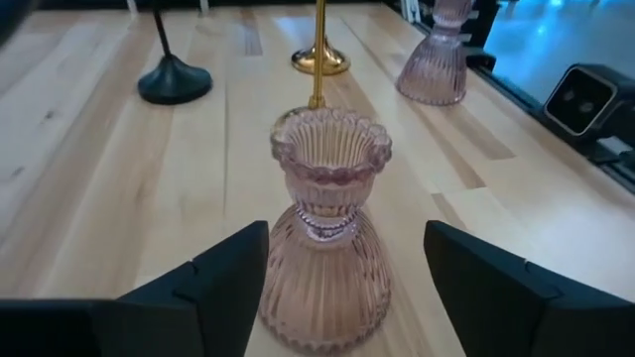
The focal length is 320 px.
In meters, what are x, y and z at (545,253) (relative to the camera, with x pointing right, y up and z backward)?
(0.133, -0.042, -0.188)

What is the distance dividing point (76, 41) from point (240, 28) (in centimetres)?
21.0

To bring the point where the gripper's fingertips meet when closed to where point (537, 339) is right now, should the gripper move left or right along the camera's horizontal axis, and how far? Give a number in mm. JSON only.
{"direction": "right", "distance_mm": 31}

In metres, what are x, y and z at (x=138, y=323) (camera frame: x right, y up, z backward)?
(-0.024, -0.019, -0.042)

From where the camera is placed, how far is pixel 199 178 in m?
0.226

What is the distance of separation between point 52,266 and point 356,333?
165 mm

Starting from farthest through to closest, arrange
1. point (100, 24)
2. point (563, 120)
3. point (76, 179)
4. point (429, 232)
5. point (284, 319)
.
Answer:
1. point (100, 24)
2. point (563, 120)
3. point (76, 179)
4. point (284, 319)
5. point (429, 232)

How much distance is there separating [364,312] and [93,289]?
0.449 ft

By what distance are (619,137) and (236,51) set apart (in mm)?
390

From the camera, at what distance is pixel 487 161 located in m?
0.251

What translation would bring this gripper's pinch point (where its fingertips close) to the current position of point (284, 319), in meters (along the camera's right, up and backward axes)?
(-0.026, -0.042, -0.033)

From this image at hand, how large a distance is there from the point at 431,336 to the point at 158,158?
0.216 metres

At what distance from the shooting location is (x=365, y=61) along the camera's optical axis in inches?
15.26

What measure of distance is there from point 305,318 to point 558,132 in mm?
275

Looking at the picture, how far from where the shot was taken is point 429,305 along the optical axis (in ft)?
0.531

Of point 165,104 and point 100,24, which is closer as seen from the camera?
point 165,104

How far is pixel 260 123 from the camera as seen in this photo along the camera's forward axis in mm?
279

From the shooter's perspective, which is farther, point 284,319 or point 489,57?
point 489,57

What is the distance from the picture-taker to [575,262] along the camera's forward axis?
0.602 feet

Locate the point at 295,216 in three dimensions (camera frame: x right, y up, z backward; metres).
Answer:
(-0.010, -0.014, -0.130)

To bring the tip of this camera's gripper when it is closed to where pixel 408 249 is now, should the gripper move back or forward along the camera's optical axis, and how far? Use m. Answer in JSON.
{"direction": "forward", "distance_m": 0.077}

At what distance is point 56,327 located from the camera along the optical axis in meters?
0.035

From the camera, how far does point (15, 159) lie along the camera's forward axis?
235mm

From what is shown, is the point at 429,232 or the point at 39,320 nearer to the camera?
the point at 39,320

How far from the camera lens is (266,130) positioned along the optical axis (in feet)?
0.892

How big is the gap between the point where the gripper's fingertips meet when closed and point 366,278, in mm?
41

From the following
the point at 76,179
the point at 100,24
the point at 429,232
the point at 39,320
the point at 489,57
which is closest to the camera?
the point at 39,320
